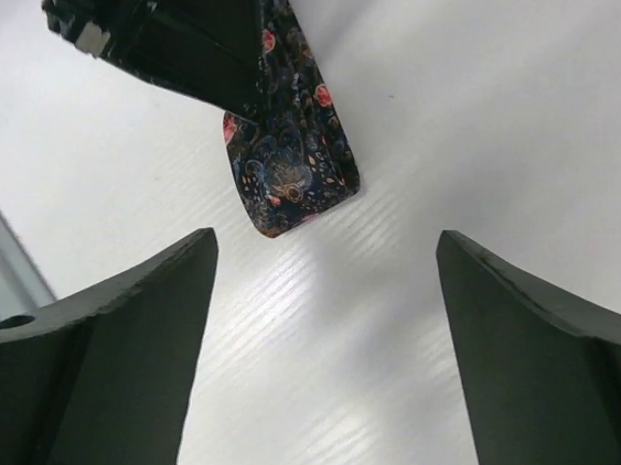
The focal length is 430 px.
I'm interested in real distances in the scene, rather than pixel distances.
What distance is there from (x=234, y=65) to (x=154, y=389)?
0.14 meters

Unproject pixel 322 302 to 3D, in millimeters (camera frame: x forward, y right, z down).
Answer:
(254, 7, 43)

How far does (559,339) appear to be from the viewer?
71mm

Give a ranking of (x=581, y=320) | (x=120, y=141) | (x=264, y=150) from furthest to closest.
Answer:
(x=120, y=141) → (x=264, y=150) → (x=581, y=320)

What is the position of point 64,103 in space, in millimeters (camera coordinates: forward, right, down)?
(321, -184, -97)

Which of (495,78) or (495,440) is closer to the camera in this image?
(495,440)

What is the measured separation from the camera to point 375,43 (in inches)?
10.86

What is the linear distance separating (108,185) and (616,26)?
1.103ft

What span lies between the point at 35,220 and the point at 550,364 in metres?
0.34

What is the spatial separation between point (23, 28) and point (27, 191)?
0.463 feet

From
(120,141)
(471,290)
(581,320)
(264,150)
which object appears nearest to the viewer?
(581,320)

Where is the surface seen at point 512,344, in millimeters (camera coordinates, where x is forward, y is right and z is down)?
(86, 42, 24)

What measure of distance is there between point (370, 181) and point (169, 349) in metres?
0.18

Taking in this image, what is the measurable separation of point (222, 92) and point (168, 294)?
0.11 meters

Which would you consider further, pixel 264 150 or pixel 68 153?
pixel 68 153

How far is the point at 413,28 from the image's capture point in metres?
0.27

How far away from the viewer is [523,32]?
0.829ft

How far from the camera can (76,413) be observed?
0.210 feet

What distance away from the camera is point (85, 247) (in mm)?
293

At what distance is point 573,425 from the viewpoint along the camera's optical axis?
5.8 centimetres

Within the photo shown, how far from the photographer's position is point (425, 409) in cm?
22.9

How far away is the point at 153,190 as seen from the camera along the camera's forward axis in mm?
290
